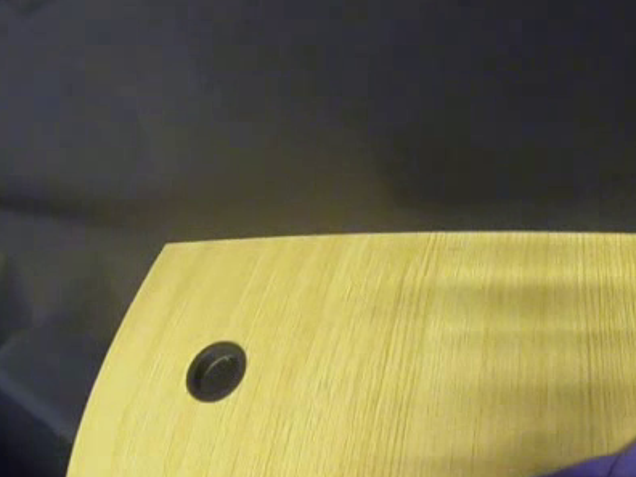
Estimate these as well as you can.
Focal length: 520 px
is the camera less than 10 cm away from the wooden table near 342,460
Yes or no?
no
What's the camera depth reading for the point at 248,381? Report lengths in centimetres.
about 40.6 cm
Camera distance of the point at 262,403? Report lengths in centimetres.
about 38.4 cm
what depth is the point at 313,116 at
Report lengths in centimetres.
about 34.8 cm
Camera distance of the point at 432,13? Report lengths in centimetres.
about 25.3 cm
